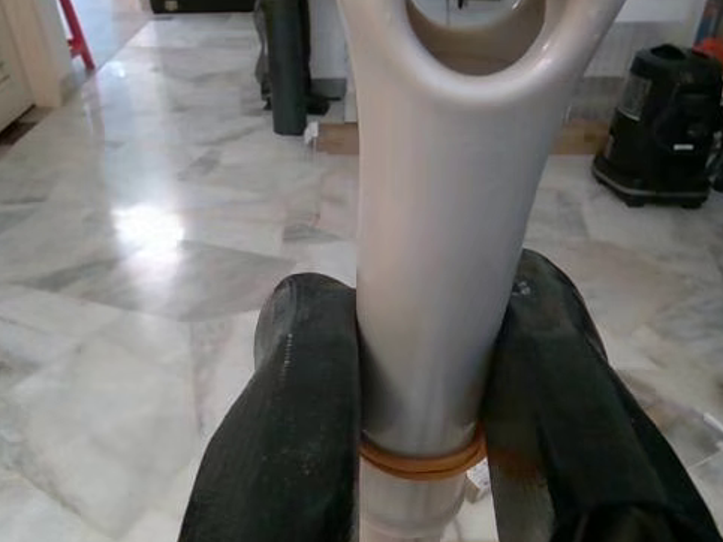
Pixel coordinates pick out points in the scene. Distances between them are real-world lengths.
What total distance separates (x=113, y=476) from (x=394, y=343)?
3.566 ft

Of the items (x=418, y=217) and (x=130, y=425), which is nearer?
(x=418, y=217)

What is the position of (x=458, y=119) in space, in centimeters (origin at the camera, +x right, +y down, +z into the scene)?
(1.0, -1.5, 6.0)

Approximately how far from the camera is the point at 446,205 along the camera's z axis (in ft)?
0.22

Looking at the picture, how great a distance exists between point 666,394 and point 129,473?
99.9 centimetres

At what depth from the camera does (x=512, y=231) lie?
7.2cm

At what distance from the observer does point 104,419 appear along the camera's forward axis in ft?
3.69

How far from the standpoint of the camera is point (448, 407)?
0.09 m

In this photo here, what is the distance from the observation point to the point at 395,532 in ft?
0.35

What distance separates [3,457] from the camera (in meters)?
1.06

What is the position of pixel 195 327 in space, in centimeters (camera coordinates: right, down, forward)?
(-36.4, 12.3, 133.4)

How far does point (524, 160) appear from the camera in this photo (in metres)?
0.07

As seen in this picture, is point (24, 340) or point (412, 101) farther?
point (24, 340)

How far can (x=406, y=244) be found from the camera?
0.231 ft

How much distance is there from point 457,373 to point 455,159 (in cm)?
3.2

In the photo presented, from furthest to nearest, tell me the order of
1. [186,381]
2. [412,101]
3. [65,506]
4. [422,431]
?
[186,381], [65,506], [422,431], [412,101]

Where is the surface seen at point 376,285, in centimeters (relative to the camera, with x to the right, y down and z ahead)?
(0.2, 0.2, 7.7)

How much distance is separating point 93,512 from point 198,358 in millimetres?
361

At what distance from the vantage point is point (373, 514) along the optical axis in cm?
10.1

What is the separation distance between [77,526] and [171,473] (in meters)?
0.16

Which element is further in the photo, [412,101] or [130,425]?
[130,425]

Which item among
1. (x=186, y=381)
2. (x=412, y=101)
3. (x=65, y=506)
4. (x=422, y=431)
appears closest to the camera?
(x=412, y=101)

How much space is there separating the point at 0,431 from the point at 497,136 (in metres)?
1.27
